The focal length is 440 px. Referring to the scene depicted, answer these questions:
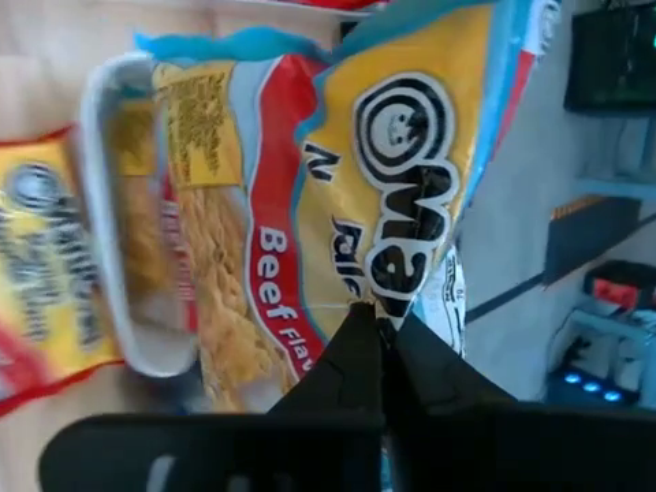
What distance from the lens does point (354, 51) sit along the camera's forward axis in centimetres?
10.5

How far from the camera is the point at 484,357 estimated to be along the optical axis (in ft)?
7.199

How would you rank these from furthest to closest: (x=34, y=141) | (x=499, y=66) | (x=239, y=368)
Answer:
1. (x=34, y=141)
2. (x=239, y=368)
3. (x=499, y=66)

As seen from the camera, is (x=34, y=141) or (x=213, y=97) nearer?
(x=213, y=97)

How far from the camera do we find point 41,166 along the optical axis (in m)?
0.199

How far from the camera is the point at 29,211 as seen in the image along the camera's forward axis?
0.651ft

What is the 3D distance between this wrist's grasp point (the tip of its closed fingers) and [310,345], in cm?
2.3

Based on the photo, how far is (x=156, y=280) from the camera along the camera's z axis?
0.220m

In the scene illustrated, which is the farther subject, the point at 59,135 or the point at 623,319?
the point at 623,319

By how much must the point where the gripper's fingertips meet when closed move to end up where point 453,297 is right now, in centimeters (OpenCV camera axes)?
(2.2, -0.6, 0.6)

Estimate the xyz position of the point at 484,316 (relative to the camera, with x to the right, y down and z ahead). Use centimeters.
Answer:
(74.5, 33.5, 209.7)

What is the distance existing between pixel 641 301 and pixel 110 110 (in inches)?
121.95

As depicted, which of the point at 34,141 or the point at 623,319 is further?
the point at 623,319

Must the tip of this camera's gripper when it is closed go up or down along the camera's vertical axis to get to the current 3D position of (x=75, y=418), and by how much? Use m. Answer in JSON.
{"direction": "down", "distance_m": 0.084}

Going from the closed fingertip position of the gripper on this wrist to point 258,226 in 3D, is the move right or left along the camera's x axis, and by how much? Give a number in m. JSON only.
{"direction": "left", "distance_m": 0.030}

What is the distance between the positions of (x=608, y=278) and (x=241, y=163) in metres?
3.110

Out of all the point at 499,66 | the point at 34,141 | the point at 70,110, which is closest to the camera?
the point at 499,66

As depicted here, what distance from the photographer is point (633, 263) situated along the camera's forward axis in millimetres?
2949

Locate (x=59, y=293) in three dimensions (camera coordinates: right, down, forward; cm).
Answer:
(-13.0, 2.3, 21.2)

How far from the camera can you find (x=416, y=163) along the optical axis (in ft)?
0.291

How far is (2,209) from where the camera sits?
19.2cm

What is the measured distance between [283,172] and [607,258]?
3.408 m

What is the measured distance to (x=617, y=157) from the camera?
264.3 cm

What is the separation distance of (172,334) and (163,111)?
0.393 feet

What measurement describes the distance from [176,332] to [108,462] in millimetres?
193

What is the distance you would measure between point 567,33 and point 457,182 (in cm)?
242.7

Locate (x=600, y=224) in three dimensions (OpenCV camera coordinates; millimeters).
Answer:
(1716, -133, 2757)
